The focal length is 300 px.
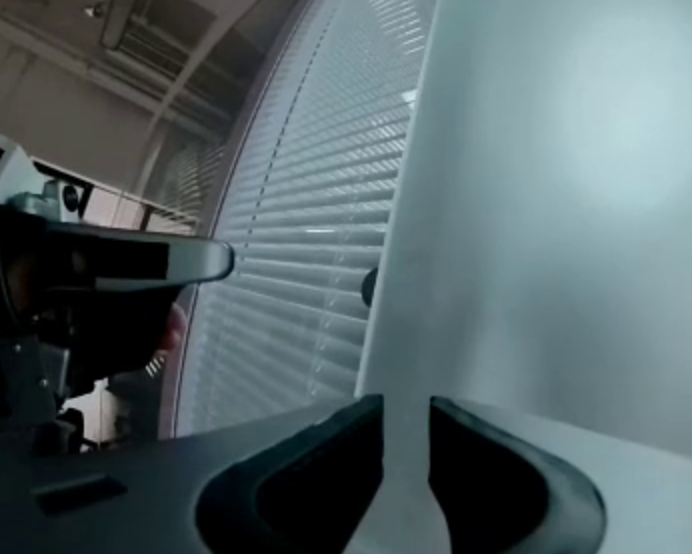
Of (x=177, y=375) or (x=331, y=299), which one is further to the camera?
(x=177, y=375)

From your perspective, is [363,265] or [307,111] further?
[307,111]

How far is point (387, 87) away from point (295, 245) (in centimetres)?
21.2

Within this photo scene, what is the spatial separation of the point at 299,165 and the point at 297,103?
0.151m

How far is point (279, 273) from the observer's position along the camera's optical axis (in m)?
0.370

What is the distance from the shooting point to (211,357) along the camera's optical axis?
1.531ft

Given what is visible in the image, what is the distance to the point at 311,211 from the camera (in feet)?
1.142

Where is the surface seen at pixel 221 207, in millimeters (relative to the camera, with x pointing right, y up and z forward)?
(-228, 122, 535)

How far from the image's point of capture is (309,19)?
21.76 inches

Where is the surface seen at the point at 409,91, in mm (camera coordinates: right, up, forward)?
(60, 195, 276)

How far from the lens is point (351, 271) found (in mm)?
278

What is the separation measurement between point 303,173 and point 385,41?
0.695 ft

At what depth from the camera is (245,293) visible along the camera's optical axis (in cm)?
42.2

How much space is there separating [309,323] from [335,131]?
233 mm

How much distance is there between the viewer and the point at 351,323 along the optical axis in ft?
0.874

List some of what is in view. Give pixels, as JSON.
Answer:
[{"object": "frosted glass door", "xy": [679, 133]}]

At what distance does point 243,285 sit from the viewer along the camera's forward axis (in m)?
0.432
